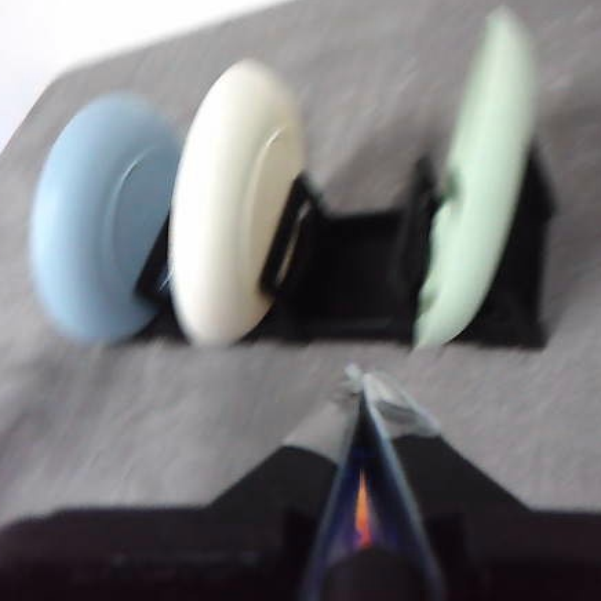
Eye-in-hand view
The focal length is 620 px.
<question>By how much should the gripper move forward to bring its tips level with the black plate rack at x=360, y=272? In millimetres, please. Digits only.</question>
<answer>340</answer>
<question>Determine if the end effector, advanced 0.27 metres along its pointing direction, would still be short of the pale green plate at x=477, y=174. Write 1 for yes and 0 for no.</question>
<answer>0</answer>
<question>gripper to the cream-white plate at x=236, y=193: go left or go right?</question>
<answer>left</answer>
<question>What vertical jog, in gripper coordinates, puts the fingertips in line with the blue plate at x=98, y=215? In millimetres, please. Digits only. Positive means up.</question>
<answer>-51</answer>
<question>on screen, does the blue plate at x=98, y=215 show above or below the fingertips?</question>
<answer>above</answer>
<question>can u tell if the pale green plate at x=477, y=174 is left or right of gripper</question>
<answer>right</answer>
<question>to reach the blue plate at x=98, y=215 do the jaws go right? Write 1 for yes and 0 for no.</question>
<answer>0</answer>
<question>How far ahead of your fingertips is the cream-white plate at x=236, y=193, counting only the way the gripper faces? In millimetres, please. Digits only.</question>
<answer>237</answer>
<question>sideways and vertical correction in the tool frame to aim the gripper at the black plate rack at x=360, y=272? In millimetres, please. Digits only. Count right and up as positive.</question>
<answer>(-2, -108)</answer>
